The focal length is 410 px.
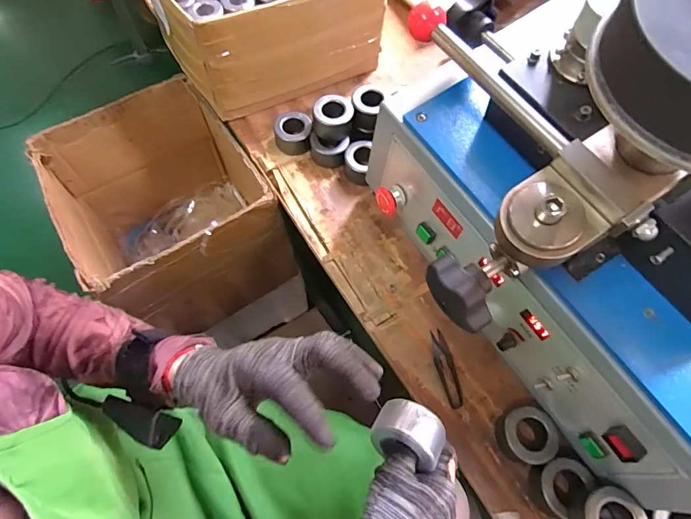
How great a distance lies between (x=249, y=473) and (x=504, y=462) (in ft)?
0.977

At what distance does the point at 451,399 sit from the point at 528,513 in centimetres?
14.0

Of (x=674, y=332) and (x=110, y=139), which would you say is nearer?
(x=674, y=332)

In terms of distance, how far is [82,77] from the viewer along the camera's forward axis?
1.592 meters

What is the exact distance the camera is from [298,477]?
1.568ft

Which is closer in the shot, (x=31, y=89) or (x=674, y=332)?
(x=674, y=332)

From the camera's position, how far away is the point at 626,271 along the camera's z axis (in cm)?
37.8

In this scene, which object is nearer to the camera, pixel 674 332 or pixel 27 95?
pixel 674 332

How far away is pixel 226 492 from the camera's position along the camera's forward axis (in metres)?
0.455

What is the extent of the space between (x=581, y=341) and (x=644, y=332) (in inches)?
2.00

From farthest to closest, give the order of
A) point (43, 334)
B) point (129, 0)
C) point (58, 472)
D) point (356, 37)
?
point (129, 0) > point (356, 37) > point (43, 334) > point (58, 472)

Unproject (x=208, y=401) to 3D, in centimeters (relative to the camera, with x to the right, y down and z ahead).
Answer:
(-10.0, 10.3, 30.1)

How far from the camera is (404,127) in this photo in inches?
18.68

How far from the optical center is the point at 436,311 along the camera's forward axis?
57.0 centimetres

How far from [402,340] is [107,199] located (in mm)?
648

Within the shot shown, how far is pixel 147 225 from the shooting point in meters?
0.918

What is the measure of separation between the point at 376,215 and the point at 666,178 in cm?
38.1

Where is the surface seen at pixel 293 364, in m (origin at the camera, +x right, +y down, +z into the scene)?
(-0.038, 0.078, 0.307)

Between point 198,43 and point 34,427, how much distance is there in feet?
1.629

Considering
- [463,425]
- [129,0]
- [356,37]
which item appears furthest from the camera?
[129,0]

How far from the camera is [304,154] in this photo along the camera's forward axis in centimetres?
66.7

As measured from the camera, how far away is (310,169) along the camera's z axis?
25.90 inches

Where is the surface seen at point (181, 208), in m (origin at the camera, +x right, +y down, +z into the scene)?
(-0.370, -0.115, 0.938)
